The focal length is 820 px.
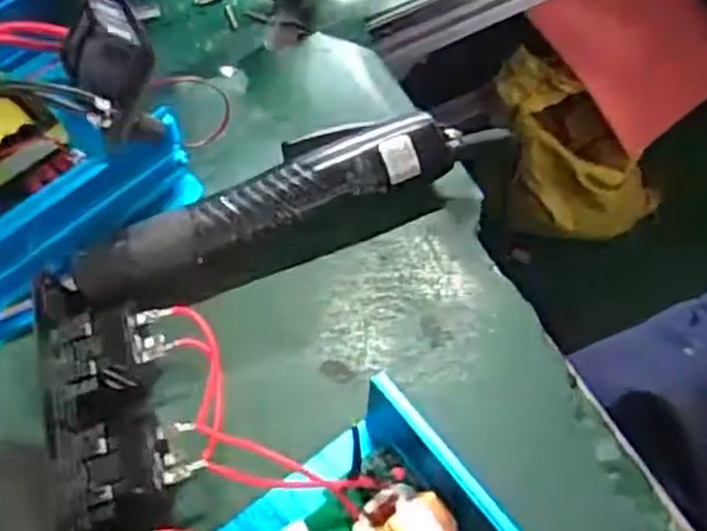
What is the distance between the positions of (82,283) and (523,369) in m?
0.21

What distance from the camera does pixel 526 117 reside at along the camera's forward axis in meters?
1.17

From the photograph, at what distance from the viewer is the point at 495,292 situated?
411mm

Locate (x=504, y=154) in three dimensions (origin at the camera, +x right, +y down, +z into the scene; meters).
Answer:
(0.214, -0.159, 1.175)

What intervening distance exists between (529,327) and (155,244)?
0.606 ft

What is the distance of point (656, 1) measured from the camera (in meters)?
1.21

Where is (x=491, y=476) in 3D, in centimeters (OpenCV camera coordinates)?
(5.9, 9.1, 37.1)

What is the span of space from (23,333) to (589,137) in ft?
3.21

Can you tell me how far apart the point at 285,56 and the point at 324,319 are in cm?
17.6

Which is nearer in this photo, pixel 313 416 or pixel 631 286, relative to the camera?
pixel 313 416

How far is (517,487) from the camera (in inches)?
14.48

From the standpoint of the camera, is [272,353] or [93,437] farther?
[272,353]

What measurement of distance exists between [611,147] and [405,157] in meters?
0.89

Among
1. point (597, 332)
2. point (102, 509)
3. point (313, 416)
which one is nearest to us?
point (102, 509)

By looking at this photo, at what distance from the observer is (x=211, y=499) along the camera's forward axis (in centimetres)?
36.1

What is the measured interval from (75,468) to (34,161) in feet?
0.52

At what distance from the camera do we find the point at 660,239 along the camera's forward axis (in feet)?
4.11

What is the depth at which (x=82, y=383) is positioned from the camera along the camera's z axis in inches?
14.22

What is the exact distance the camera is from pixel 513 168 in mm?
1186

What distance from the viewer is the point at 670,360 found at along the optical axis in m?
0.49

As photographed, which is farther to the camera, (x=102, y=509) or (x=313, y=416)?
(x=313, y=416)

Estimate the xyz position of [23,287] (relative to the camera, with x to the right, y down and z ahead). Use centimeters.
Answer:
(-16.5, 1.1, 39.8)

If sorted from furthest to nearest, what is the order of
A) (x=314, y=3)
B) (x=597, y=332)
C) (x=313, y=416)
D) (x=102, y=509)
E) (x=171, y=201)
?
(x=597, y=332), (x=314, y=3), (x=171, y=201), (x=313, y=416), (x=102, y=509)
